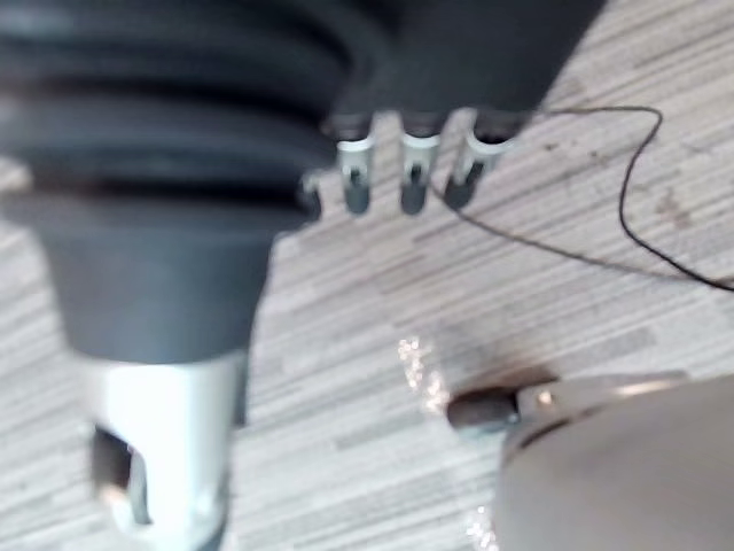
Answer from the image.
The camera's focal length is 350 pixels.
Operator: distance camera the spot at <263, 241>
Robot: Roughly 105 millimetres
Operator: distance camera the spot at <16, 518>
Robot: Roughly 750 millimetres
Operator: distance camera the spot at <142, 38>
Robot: Roughly 67 millimetres
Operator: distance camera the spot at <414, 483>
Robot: Roughly 576 millimetres
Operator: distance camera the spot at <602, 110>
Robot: Roughly 596 millimetres
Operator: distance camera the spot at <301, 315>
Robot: Roughly 653 millimetres
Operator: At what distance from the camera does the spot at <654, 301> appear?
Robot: Roughly 541 millimetres
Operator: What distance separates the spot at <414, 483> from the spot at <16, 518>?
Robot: Roughly 898 millimetres
